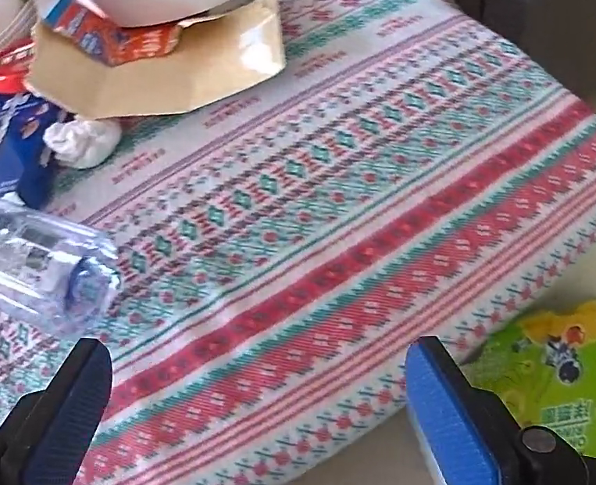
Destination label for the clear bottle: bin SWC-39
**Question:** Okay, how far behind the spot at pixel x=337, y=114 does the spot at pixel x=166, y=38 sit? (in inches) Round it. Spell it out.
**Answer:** two inches

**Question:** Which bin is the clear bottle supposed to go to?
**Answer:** SWC-39

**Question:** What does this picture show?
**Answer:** A gripper is held over a patterned cloth with a clear plastic bottle, a crumpled white item, tan cardboard and some colorful packaging around it.

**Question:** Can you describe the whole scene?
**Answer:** A cloth with red, green and white patterned stripes covers most of the view, with a clear bottle, a crumpled white item, a piece of tan cardboard and red and blue packaging gathered toward the left and top. A bright green and yellow package sits at the lower right, beyond the edge of the cloth. Two dark gripper fingers with blue inner faces reach in from the bottom corners.

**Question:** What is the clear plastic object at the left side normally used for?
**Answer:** Holding drinks

